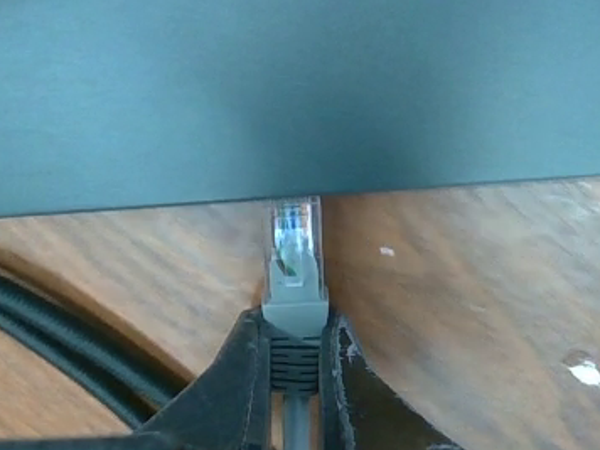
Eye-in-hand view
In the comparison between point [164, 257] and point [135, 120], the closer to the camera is point [135, 120].
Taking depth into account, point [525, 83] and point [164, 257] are 8.5 cm apart.
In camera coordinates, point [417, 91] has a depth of 10.9 cm.
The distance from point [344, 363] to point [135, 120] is 5.5 cm.
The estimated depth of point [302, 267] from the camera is 12.8 cm.
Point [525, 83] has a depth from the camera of 10.8 cm.
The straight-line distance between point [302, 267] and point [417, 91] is 4.0 cm.
